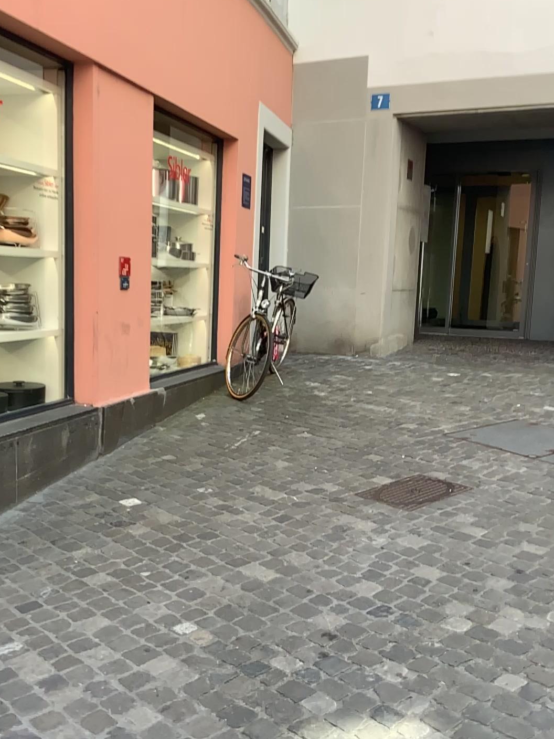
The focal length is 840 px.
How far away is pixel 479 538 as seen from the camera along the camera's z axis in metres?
3.57

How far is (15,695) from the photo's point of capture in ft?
7.81

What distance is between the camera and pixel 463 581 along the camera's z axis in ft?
10.3

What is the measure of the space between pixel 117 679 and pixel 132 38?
3803 millimetres

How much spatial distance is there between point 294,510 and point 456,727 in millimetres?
1818

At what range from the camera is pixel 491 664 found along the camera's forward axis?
2.54 meters

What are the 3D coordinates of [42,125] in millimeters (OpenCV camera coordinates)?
(-1316, -1370, 4721)

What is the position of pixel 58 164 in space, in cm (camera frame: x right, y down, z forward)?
(-122, -114, 467)

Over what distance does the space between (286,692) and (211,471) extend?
2272mm

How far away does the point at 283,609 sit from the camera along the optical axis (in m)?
2.95

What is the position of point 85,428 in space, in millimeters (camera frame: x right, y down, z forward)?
(-1083, 333, 4715)

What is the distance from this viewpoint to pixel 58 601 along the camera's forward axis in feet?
9.86

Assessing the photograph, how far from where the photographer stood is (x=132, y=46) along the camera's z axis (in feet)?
16.2

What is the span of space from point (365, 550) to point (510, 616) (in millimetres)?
770

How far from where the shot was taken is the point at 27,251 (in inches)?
186

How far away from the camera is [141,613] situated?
2918mm
